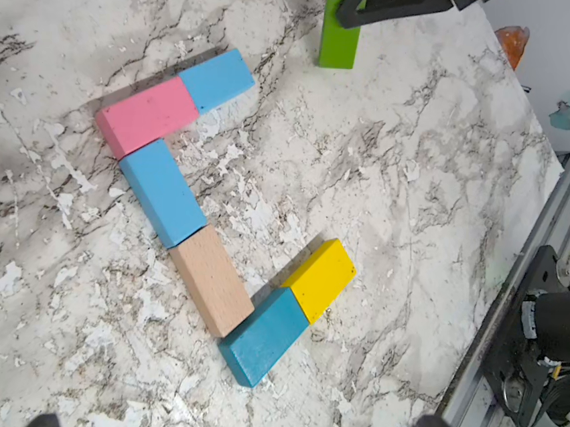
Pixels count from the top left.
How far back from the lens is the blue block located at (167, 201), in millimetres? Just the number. 275
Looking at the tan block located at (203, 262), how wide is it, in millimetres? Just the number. 32
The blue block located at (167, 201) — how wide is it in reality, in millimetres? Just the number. 31
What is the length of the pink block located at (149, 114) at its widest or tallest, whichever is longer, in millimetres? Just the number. 62
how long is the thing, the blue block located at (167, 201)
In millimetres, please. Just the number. 57
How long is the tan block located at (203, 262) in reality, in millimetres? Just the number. 60
